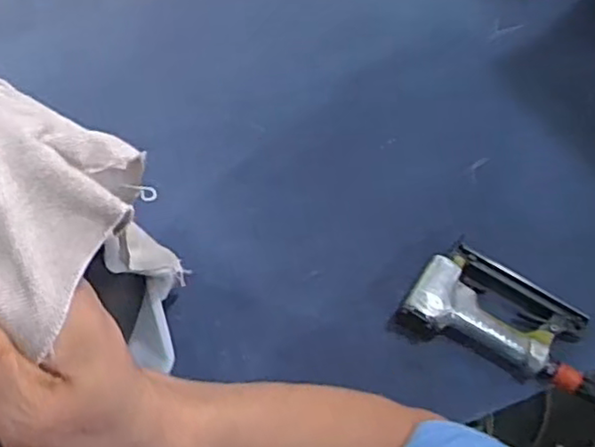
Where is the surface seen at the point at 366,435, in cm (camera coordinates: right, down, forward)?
(4.5, 13.9, 42.3)

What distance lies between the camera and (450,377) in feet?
2.48

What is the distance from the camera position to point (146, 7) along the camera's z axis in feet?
3.35

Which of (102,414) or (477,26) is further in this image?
(477,26)

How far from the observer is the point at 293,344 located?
746mm

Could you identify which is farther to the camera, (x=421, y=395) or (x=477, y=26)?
(x=477, y=26)

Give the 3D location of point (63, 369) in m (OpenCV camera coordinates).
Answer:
(-0.099, 0.062, 0.277)

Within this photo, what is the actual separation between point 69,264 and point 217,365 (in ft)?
1.55

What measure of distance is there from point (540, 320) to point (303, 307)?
28.0 cm

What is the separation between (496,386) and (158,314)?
393 mm

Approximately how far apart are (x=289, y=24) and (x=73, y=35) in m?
0.33

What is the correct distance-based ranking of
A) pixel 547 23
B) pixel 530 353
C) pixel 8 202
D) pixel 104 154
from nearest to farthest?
1. pixel 8 202
2. pixel 104 154
3. pixel 530 353
4. pixel 547 23

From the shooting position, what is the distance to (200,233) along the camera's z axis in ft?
2.75

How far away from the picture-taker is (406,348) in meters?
0.76

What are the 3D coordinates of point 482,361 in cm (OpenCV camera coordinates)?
(21.3, 15.9, 74.3)

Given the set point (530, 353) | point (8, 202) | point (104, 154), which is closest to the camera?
point (8, 202)

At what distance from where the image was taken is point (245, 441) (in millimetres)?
368

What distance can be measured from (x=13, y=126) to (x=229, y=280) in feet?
1.66

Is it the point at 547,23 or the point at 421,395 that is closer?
the point at 421,395

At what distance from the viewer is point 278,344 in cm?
74.6

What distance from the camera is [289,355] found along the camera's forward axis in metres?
0.74

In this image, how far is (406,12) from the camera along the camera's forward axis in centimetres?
99.7

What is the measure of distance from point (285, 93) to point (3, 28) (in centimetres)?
43.4
